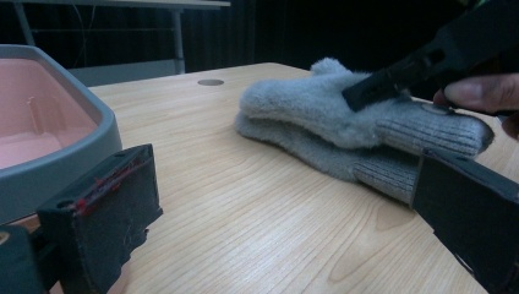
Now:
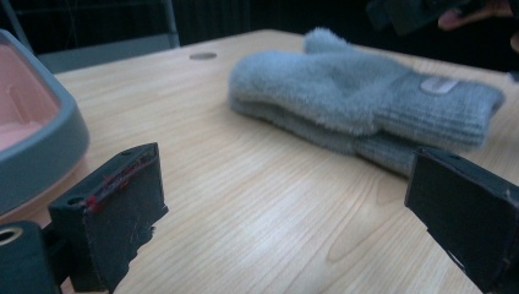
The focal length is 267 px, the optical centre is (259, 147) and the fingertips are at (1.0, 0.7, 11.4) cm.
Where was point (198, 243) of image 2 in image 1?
[205, 256]
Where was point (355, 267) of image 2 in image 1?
[356, 288]
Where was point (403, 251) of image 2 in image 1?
[402, 275]
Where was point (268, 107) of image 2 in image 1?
[277, 127]
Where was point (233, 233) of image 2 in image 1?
[239, 249]
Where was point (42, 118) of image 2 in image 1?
[58, 129]
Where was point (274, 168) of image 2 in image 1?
[279, 190]
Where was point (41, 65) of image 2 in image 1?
[74, 79]
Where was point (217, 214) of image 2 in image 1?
[223, 231]
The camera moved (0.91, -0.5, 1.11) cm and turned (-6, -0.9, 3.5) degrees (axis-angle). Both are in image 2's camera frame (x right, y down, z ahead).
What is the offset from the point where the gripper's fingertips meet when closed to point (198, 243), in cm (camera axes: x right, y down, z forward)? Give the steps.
Match in image 1: (205, 256)
Lens distortion: small
Without the rotation = (205, 256) rotated by (6, 0.9, -3.5) degrees = (217, 227)
Disparity in x = 217 - 198 = 19 px
Pixels from centre = 217 - 259 = -42 px
Depth = (focal length * move right - pixels from centre * move ahead) / disparity = (267 * 0.91 - (-42) * 1.11) / 19 = (242.97 - (-46.62)) / 19 = 289.59 / 19 = 15.2 cm
Right of the camera = (x - centre x) * depth / focal length = (198 - 259) * 15.2 / 267 = -3.5 cm
Down from the camera = (y - centre y) * depth / focal length = (243 - 147) * 15.2 / 267 = 5.5 cm
From the fingertips = (right, down, depth) - fingertips = (-3.5, 5.5, 15.2) - (1.0, 0.7, 11.4) = (-4.5, 4.8, 3.8) cm
If I closed now, would that point be between the fingertips? no
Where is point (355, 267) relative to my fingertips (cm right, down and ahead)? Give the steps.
Match in image 1: (356, 288)
Lens distortion: small
Without the rotation = (356, 288) rotated by (6, 0.9, -3.5) degrees = (363, 249)
Disparity in y = 249 - 267 = -18 px
Pixels from centre = 249 - 147 = 102 px
Depth = (focal length * move down - pixels from centre * move ahead) / disparity = (267 * (-0.5) - 102 * 1.11) / (-18) = (-133.5 - 113.22) / (-18) = -246.72 / (-18) = 13.7 cm
Right of the camera = (x - centre x) * depth / focal length = (355 - 259) * 13.7 / 267 = 4.9 cm
Down from the camera = (y - centre y) * depth / focal length = (267 - 147) * 13.7 / 267 = 6.2 cm
From the fingertips = (right, down, depth) - fingertips = (4.9, 6.2, 13.7) - (1.0, 0.7, 11.4) = (3.9, 5.5, 2.3) cm
If I closed now, would that point be between the fingertips? no
